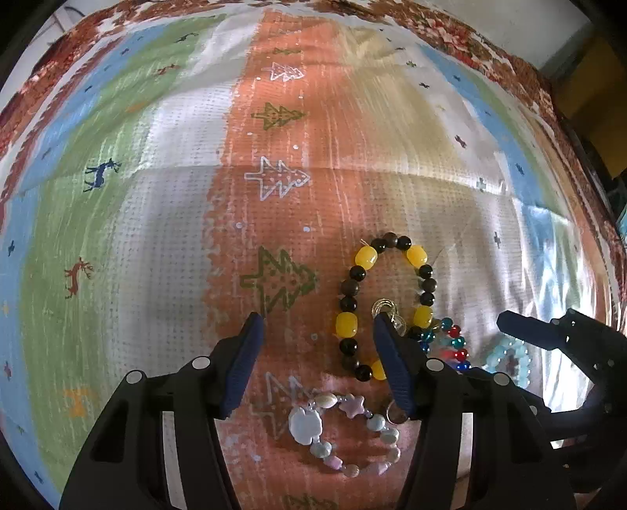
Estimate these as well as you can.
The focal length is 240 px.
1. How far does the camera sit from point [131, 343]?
98 millimetres
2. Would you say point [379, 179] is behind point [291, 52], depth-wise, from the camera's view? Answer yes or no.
No
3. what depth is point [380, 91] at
210 millimetres
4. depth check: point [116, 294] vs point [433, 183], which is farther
Point [433, 183]
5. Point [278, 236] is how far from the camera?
138 millimetres
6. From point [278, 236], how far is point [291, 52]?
242 millimetres
